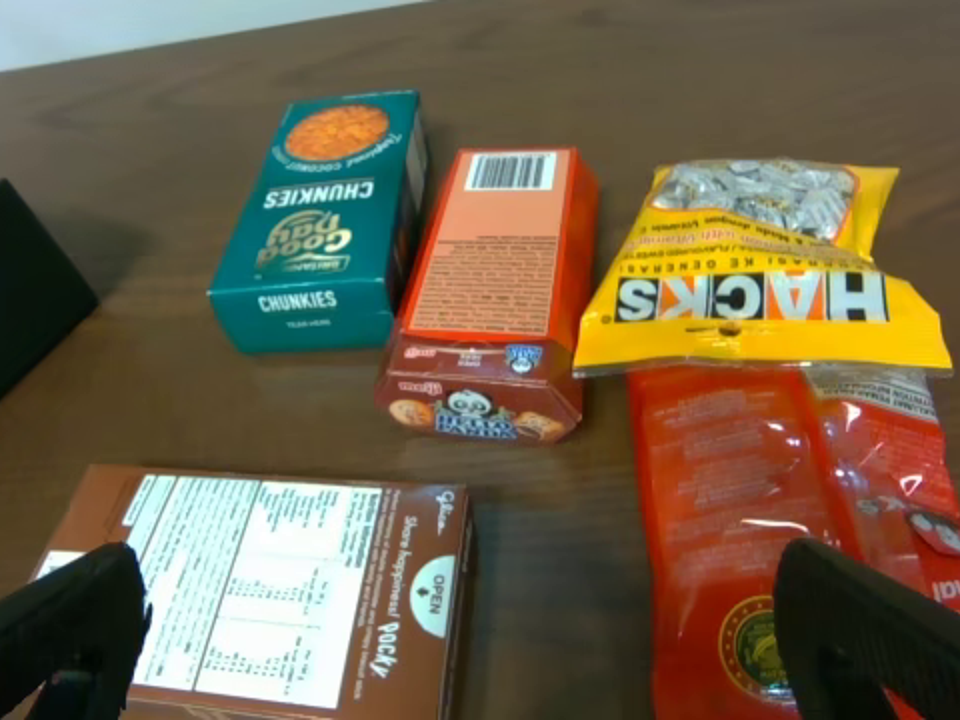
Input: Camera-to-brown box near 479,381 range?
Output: ~23.2cm
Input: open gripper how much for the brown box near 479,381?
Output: ~7.0cm
